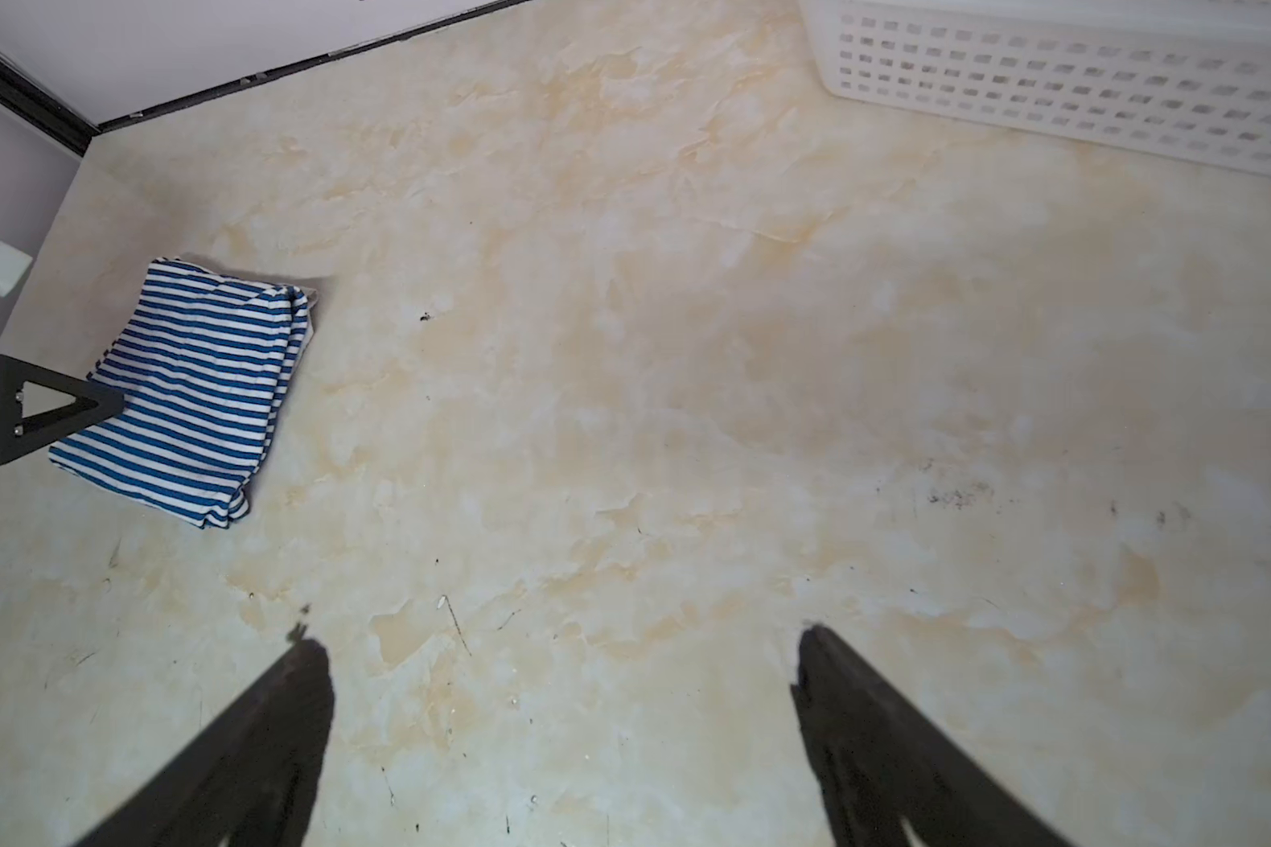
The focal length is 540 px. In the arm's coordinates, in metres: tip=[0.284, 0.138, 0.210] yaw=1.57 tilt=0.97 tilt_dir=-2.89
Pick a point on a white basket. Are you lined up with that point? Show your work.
White basket: pixel (1149, 22)
Going straight down, the gripper lands at: (710, 661)
Offset right in the picture ≈ 0.197 m
Offset up in the picture ≈ 0.202 m
Picture right, in the arm's axes = (cos(yaw), sin(yaw)) = (cos(1.57), sin(1.57)) = (0.001, 1.000)
Picture up, in the arm's axes = (-sin(yaw), cos(yaw)) = (-1.000, 0.001)
Move = offset right × picture right + offset up × picture up = 0.197 × (0.001, 1.000) + 0.202 × (-1.000, 0.001) = (-0.202, 0.197) m
Goal = tip + move = (0.284, 0.138) + (-0.202, 0.197) = (0.082, 0.335) m
Length of the move = √((-0.202)² + 0.197²) = 0.282 m
Lined up (within 0.02 m)? 0.282 ≥ 0.02, so no
